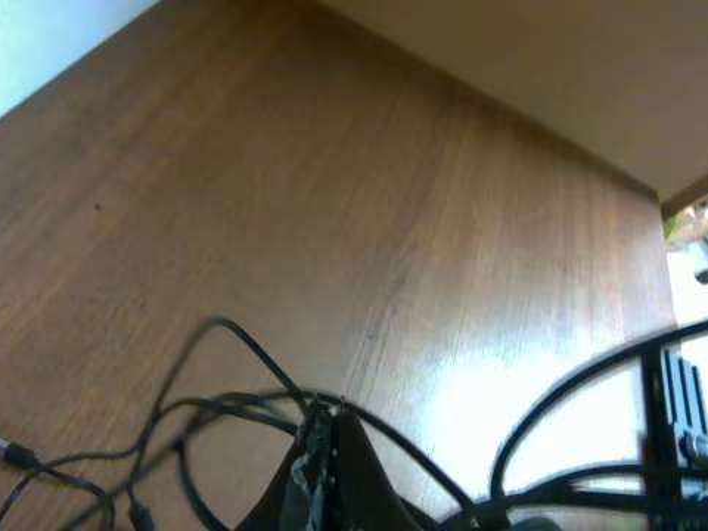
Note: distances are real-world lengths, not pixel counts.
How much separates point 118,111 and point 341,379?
361mm

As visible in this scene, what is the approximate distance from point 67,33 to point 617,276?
2.354 ft

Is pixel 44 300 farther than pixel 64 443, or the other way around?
pixel 44 300

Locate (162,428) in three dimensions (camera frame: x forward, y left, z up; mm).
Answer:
(353, 143, -122)

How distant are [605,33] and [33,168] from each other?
72.2cm

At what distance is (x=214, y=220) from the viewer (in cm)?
46.7

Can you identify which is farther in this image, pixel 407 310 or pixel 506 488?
pixel 407 310

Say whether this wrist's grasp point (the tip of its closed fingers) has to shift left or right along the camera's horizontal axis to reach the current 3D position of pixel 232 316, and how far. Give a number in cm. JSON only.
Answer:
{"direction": "left", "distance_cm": 10.4}

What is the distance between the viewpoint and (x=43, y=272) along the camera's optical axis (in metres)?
0.382

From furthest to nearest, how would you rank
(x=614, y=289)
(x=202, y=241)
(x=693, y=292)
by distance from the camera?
(x=693, y=292), (x=614, y=289), (x=202, y=241)

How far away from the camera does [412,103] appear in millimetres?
693

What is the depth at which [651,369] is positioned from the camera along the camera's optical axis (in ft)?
1.888

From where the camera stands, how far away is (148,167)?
1.549ft

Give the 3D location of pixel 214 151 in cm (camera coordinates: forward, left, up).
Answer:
(51.4, 15.1, 12.3)

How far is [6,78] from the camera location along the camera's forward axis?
42.9 cm

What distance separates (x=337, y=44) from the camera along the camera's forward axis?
2.315ft

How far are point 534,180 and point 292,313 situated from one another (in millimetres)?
442

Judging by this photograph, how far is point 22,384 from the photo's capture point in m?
0.335

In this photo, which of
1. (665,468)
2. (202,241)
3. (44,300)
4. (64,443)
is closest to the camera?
(64,443)

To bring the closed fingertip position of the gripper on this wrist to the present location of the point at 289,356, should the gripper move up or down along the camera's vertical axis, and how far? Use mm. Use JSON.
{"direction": "down", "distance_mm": 46}

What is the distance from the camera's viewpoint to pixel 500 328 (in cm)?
52.6

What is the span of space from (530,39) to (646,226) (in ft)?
1.098

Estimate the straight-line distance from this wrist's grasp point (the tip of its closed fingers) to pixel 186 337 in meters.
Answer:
0.332

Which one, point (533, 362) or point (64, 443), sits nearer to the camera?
point (64, 443)

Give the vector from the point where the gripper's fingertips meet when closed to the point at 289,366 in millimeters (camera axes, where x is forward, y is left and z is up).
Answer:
(321, 53, -54)

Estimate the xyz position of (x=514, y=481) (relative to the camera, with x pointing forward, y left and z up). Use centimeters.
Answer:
(43.7, -14.5, -19.7)

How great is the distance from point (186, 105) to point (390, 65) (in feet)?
1.089
